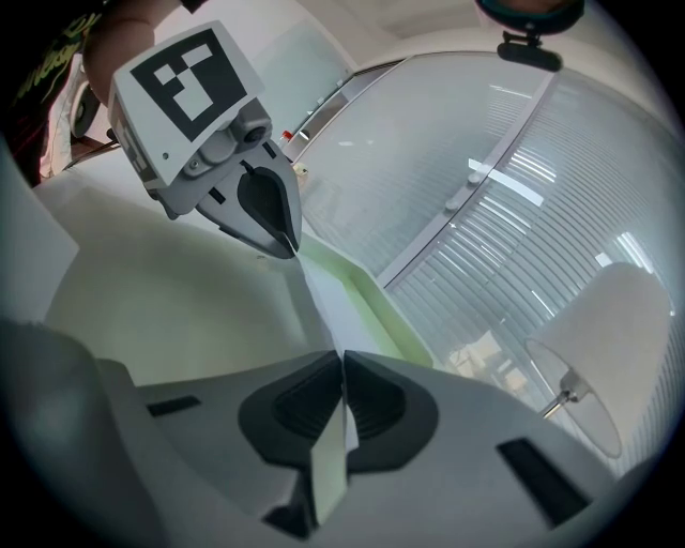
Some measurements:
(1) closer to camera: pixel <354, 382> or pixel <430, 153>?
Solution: pixel <354, 382>
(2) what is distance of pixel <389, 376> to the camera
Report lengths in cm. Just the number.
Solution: 6.7
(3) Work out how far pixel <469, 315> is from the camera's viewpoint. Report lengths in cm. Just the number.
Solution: 27.0
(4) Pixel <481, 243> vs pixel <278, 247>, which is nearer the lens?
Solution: pixel <278, 247>
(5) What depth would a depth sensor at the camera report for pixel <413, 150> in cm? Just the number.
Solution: 43.9
